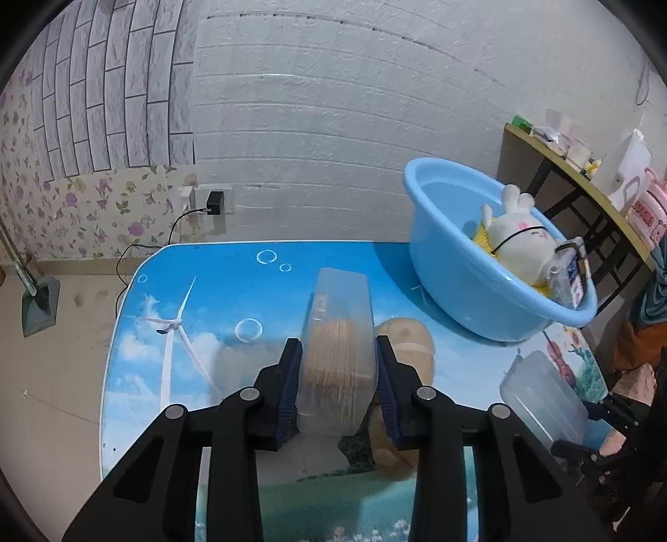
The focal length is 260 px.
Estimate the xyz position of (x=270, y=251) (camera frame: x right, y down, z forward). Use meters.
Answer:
(-0.064, -0.028, 0.249)

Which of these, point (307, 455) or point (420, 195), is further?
point (420, 195)

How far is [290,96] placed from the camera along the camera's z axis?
0.484m

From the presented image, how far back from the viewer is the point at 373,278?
0.249m

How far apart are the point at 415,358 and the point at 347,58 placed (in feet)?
2.041

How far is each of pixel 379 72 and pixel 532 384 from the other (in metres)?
0.670

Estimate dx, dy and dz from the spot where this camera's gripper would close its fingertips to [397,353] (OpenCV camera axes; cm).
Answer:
(3.7, 0.9, 1.2)

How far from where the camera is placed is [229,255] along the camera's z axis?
0.235 metres

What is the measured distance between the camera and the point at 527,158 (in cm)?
66.6

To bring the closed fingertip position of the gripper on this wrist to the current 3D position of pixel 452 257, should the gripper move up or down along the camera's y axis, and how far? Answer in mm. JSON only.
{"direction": "up", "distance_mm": 51}

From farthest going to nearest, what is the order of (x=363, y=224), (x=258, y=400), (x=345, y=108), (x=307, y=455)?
(x=363, y=224) > (x=345, y=108) > (x=307, y=455) > (x=258, y=400)

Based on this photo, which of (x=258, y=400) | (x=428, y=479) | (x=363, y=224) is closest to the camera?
(x=428, y=479)

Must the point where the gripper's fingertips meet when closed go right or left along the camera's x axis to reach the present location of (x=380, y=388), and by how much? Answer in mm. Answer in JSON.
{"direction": "right", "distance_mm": 19}

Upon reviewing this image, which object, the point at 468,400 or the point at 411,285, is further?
the point at 411,285

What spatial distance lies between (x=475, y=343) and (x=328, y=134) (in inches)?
22.96

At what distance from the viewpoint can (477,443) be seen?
0.202 feet

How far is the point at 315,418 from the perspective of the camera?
110 millimetres

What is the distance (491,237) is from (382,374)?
0.201m

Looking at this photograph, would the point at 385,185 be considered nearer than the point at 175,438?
No

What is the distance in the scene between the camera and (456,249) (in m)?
0.153

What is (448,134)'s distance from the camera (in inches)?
23.75

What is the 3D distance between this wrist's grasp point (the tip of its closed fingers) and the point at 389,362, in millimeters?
39

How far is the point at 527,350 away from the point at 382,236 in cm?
70.8

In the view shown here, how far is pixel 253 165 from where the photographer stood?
23.94 inches

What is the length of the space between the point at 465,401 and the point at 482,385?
26mm

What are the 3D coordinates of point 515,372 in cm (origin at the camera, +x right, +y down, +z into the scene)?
(18.2, 9.5, 19.8)

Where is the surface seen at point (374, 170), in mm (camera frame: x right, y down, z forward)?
(114, -310, 679)
